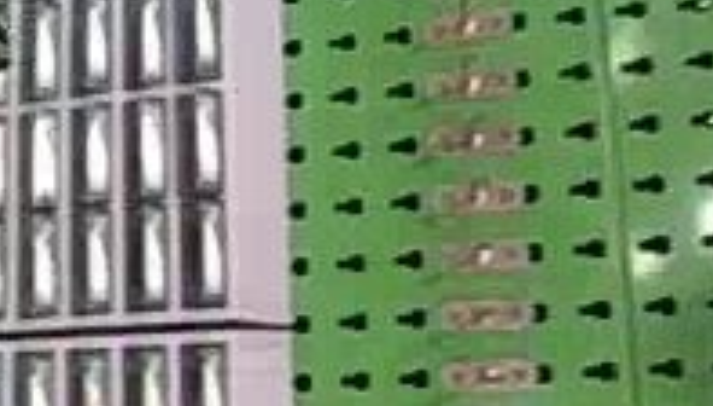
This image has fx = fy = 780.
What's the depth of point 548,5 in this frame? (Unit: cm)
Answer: 68.2 centimeters.
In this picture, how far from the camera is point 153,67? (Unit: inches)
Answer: 22.2 inches.
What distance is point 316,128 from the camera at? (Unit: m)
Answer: 0.697 meters.
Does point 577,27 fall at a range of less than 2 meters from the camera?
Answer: Yes.
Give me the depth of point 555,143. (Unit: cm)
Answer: 65.9 centimeters.
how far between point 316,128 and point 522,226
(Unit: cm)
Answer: 19.8 centimeters.
